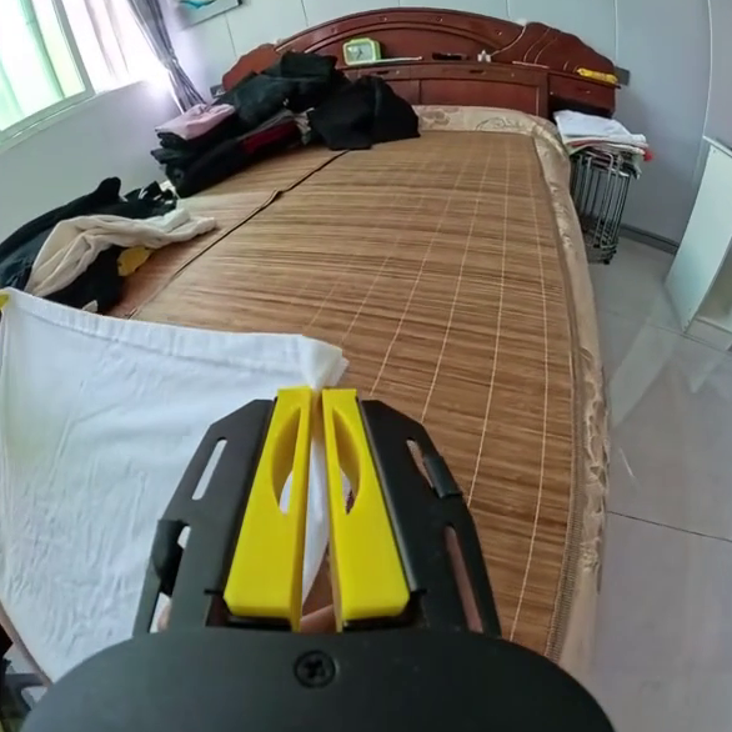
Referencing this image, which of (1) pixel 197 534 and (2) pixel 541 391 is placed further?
(2) pixel 541 391

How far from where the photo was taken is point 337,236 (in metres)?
0.653

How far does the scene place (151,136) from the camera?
1642mm

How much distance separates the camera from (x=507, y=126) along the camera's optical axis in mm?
1227

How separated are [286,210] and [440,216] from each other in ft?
1.193

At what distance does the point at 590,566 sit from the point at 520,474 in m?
0.107

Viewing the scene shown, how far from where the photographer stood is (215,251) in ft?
2.250

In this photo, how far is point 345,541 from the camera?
0.219 ft

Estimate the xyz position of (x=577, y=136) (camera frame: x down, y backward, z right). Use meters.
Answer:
(-0.926, -1.107, 0.862)

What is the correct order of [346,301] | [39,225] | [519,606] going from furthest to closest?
[39,225], [346,301], [519,606]

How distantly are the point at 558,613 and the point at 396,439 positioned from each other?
251 millimetres

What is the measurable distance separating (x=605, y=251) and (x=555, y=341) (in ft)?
4.879

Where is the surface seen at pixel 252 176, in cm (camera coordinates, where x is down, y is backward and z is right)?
(-66.5, -108.1, -37.2)

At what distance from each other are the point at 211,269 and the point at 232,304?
0.522 ft

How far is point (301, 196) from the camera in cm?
84.8

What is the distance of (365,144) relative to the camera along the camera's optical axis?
1174 mm

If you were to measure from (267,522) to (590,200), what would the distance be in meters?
2.000

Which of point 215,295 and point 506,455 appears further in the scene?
point 215,295

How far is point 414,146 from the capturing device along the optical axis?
1.137 metres

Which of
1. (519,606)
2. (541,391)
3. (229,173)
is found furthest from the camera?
(229,173)

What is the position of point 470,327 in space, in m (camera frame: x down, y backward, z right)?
(-0.051, -0.443, 0.135)

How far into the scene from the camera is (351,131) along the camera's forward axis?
3.894 ft

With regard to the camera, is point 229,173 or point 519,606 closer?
point 519,606
